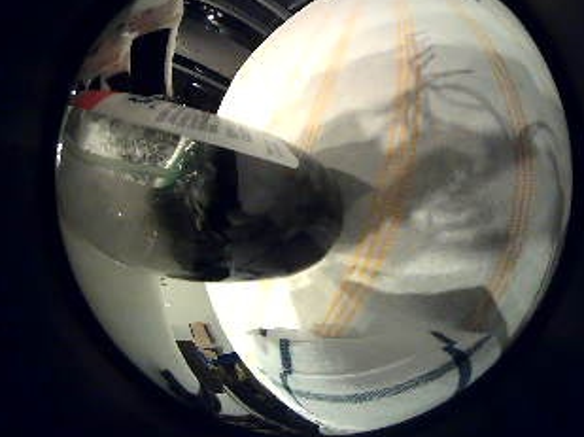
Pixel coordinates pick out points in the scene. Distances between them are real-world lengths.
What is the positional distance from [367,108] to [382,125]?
0.018 m

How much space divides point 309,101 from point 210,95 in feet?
10.729

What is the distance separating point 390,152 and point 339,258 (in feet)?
0.211

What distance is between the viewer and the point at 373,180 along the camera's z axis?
0.209 feet

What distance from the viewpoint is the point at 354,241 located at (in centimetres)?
7.3

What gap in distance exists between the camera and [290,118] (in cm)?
12.1

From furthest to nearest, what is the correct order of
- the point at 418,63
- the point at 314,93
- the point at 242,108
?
the point at 242,108 > the point at 314,93 > the point at 418,63

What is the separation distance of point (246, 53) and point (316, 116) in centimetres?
226.8

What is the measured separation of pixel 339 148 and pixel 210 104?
10.948 ft

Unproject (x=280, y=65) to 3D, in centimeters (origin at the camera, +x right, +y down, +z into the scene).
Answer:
(-3.5, -26.5, 16.0)

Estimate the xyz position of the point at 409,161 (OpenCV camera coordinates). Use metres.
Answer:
(0.055, -0.023, 0.049)

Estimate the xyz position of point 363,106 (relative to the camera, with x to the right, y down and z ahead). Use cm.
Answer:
(4.4, -6.8, 6.3)

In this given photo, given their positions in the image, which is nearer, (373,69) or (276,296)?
(373,69)

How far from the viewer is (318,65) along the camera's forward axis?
0.093 metres

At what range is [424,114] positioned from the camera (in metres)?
0.038

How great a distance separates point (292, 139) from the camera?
0.115 metres

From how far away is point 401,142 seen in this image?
50 mm

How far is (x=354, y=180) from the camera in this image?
7.2 cm

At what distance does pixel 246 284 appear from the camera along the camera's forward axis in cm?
16.6

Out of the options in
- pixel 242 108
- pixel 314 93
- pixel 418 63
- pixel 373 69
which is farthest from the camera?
pixel 242 108

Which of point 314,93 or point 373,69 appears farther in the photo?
point 314,93

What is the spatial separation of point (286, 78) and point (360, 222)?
213 mm
